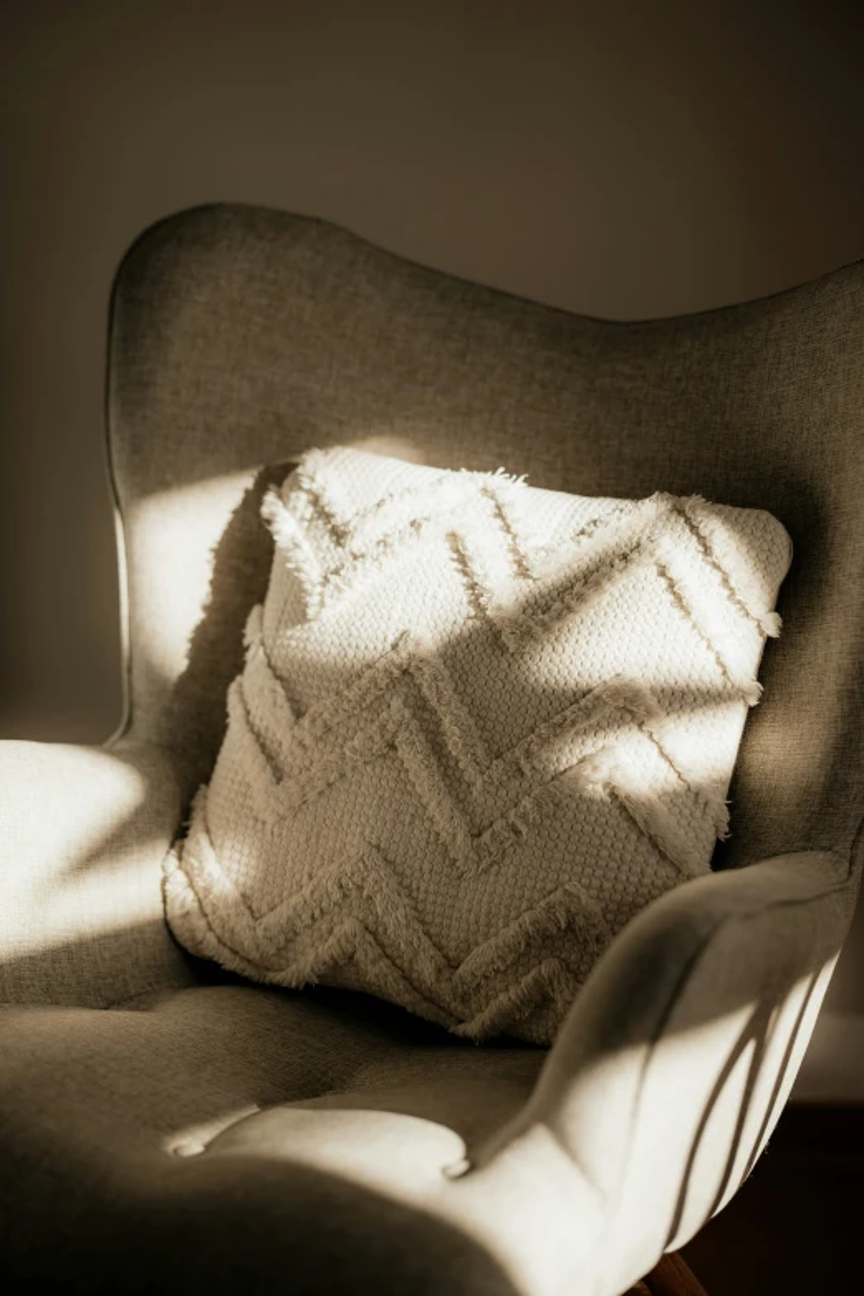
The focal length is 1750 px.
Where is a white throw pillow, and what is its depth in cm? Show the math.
Position in the image: (474, 737)
Endpoints: (225, 965), (707, 504)
Apparent size = sqrt((707 - 225)^2 + (965 - 504)^2) = 667 px
Real size: about 52.0 cm
Depth = focal length * real size / apparent size = 1750 * 52.0 / 667 = 136.4 cm
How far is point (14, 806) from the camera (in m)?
1.37
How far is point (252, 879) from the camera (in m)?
1.41
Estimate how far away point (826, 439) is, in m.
1.41
